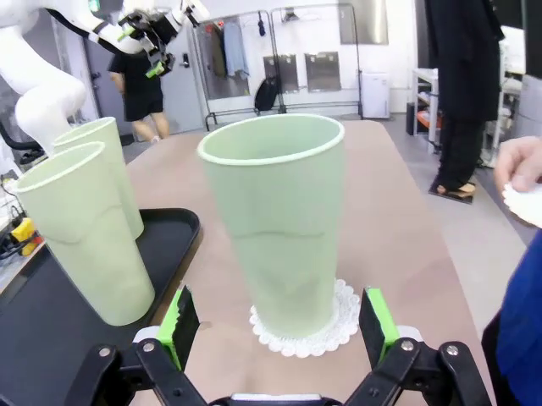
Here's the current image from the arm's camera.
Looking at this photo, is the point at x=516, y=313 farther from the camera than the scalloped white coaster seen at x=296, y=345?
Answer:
Yes.
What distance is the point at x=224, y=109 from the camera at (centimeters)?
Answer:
398.8 centimeters.
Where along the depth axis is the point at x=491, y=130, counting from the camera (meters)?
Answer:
2.202 meters.
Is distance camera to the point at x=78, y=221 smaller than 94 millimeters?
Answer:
No.
